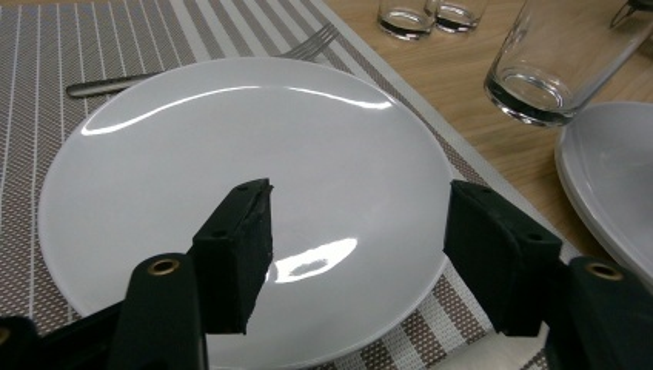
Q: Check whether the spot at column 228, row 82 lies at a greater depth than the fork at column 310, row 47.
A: nope
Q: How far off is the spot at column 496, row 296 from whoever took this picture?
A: 76 mm
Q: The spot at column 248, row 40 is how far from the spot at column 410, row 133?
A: 169 mm
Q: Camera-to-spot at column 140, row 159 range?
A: 181 mm
